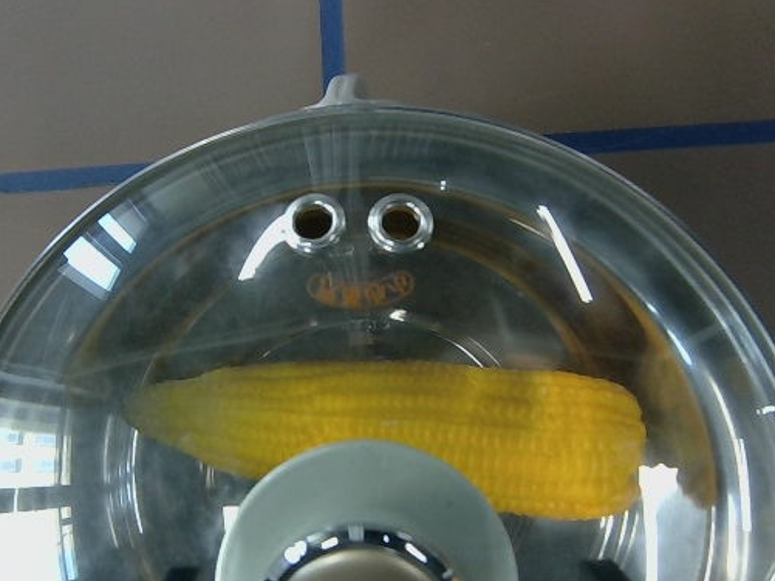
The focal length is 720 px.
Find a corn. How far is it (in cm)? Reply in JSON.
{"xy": [548, 441], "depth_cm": 23.0}
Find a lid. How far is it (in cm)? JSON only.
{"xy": [376, 243], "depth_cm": 22.5}
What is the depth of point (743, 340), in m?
0.189
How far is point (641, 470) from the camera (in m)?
0.234
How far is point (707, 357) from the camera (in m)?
0.197
